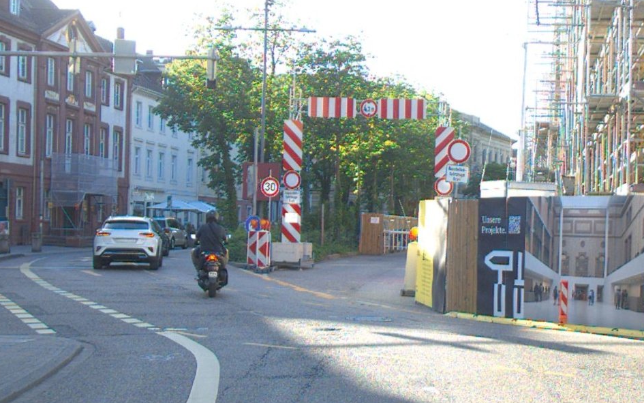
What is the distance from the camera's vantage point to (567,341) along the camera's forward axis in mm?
14482

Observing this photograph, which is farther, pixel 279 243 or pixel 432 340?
pixel 279 243

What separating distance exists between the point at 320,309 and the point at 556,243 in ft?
14.3

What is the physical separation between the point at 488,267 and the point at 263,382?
8.68m

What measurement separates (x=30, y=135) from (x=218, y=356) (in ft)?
166

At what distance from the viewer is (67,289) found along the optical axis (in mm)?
23835

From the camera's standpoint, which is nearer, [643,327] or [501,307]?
[643,327]

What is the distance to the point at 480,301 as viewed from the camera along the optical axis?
19.2 m

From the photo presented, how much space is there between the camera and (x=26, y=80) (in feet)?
200

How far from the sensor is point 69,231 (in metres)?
66.3

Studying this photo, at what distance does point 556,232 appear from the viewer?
17625 millimetres

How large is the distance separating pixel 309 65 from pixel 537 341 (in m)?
39.5

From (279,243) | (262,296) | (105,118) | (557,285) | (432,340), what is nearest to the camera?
(432,340)

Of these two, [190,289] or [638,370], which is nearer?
[638,370]

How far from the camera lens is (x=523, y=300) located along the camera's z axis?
18.2 metres

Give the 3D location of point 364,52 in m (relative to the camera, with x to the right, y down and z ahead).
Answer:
(2.13, -6.99, 54.26)

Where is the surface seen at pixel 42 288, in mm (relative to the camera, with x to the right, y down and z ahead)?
(-5853, 1748, 23743)

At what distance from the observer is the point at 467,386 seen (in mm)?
10711

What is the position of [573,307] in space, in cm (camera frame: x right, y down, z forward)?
(393, 159, 1693)

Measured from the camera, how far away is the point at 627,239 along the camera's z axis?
54.4ft

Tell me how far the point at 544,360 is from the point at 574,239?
5175mm

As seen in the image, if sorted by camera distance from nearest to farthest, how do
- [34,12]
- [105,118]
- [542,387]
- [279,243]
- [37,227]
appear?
[542,387], [279,243], [37,227], [34,12], [105,118]

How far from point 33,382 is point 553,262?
30.9ft
